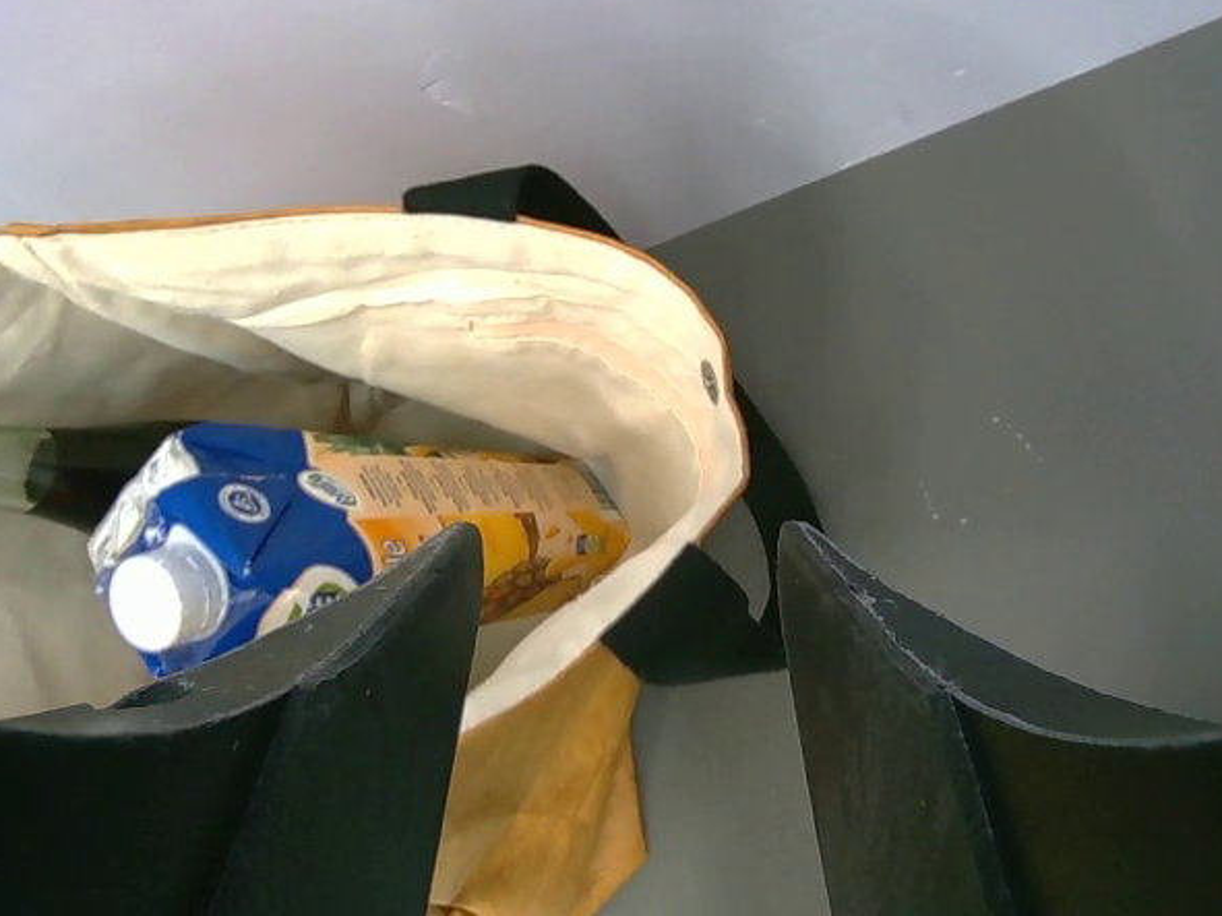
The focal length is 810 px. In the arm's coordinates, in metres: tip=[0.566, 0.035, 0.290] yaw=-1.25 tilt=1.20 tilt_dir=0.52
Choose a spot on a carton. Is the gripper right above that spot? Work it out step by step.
Carton: pixel (350, 524)
Going straight down, the gripper lands at: (728, 565)
Gap right in the picture ~ -0.144 m
Gap up in the picture ~ 0.023 m
Picture right, in the arm's axes = (cos(yaw), sin(yaw)) = (cos(-1.25), sin(-1.25)) = (0.315, -0.949)
Picture up, in the arm's axes = (-sin(yaw), cos(yaw)) = (0.949, 0.315)
Move = gap right * picture right + gap up * picture up = -0.144 * (0.315, -0.949) + 0.023 * (0.949, 0.315) = (-0.024, 0.144) m
Target = tip + move = (0.566, 0.035) + (-0.024, 0.144) = (0.542, 0.179) m
Length of the move = sqrt((-0.024)**2 + 0.144**2) = 0.146 m
Lined up (within 0.02 m)? 0.146 >= 0.02, so no
